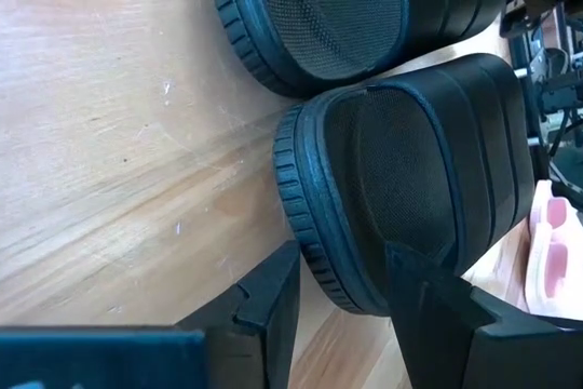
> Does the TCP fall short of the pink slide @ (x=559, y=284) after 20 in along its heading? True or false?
false
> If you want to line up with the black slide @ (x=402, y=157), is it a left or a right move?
right
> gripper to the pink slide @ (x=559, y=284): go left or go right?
right
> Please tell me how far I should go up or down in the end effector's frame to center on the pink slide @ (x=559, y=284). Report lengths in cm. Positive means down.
19.0
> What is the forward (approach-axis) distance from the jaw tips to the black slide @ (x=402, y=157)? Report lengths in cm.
3.5
